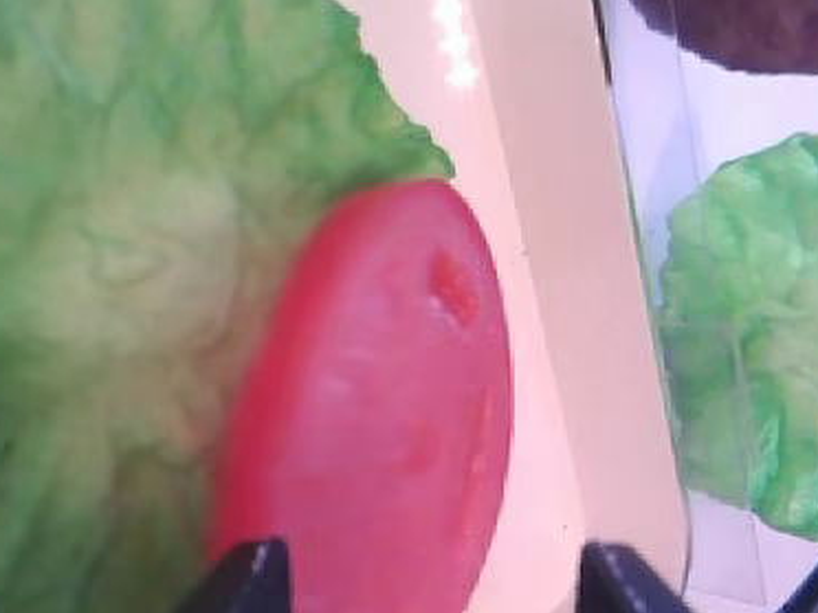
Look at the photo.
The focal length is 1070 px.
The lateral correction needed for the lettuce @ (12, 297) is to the left.
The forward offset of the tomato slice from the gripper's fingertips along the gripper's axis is 1.5 inches.
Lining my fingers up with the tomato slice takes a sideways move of 0.3 inches left.
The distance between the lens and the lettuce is 5.5 inches.
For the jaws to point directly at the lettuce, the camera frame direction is up.
